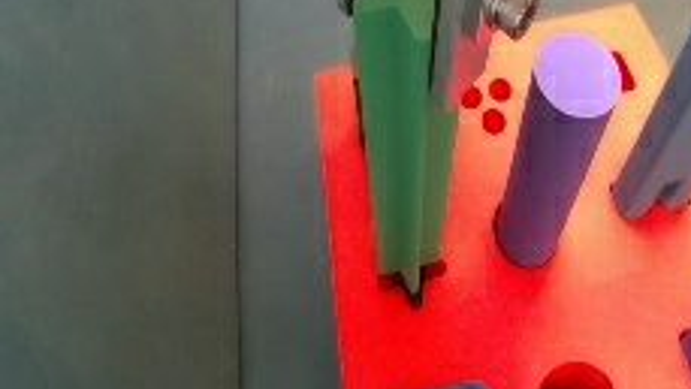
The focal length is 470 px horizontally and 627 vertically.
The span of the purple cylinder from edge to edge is 3.0 cm.
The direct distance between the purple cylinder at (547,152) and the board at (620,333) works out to 9.8 cm.
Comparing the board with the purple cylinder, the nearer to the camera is the purple cylinder.
